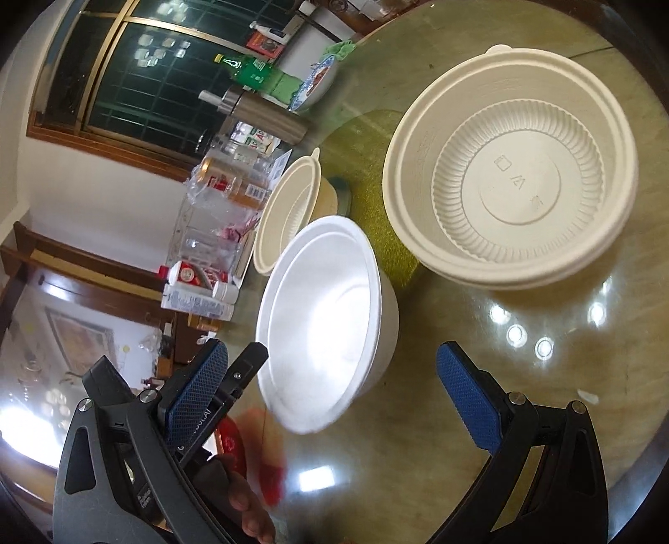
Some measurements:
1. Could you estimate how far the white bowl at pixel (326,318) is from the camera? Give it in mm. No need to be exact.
217
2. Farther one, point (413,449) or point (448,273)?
point (413,449)
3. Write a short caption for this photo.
A gripper reaches over a shiny table set with cream and white bowls.
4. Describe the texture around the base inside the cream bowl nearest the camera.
A ring of radial ridges
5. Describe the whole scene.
The view is tilted sideways, showing a glossy table with cream and white bowls on it and black gripper jaws with blue pads in the foreground. Bottles, jars and other containers are crowded together on the far side of the table. Behind them are a wood-framed window, a pale wall and a doorway into another room.
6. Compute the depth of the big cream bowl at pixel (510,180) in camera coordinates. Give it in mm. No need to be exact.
121
